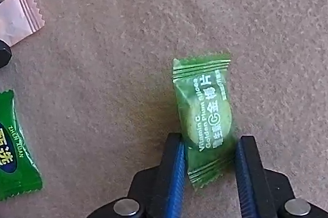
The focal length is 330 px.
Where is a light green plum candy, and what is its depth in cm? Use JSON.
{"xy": [207, 123], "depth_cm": 11.2}
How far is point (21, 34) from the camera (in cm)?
12.8
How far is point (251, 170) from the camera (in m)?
0.10
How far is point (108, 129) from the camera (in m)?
0.13
